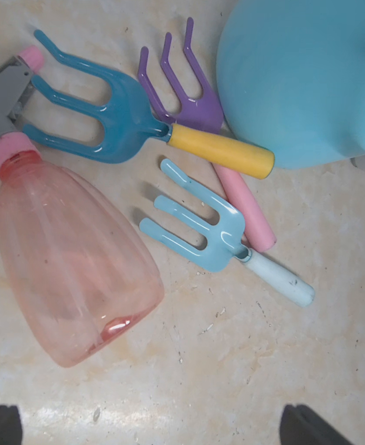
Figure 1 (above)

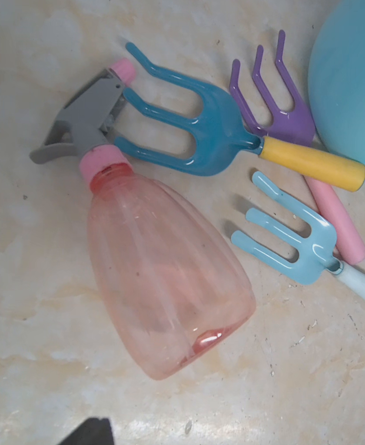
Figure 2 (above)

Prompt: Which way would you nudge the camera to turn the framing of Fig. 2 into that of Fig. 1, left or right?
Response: Right.

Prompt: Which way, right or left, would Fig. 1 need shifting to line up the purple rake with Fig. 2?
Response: Right.

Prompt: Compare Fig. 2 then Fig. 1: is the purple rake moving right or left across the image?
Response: Left.

